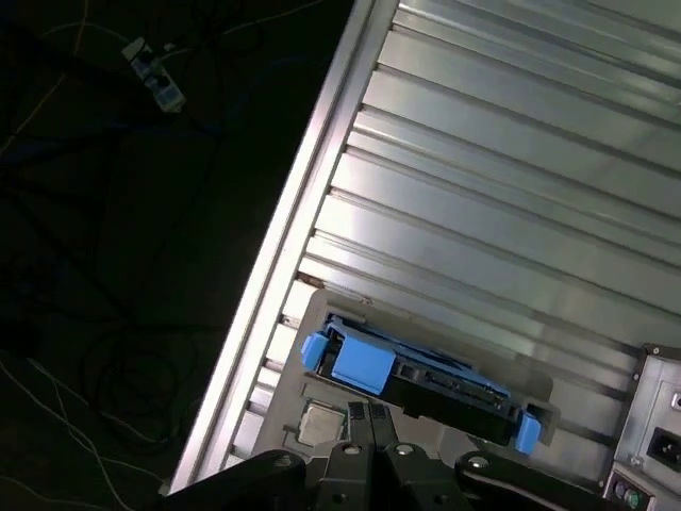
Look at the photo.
What's the depth to the shallow grey holder plate at [280, 400], in millimetres? Around 349mm.
Tell me the distance from the camera to the disk at [426, 386]. Answer in millimetres. Around 205mm.
Could you estimate how far the ribbed metal table at [511, 160] is from the camera, in millimetres? Around 367mm.
need distance pixel [63, 489] to pixel [397, 306]
Answer in millimetres. Around 1303mm.
Which is nearer to the camera, would you say: pixel [63, 489] or pixel [646, 152]? Pixel [646, 152].
Compared with pixel [552, 412], is pixel [663, 172] farther from the camera? Write 1 for yes and 0 for no. 1
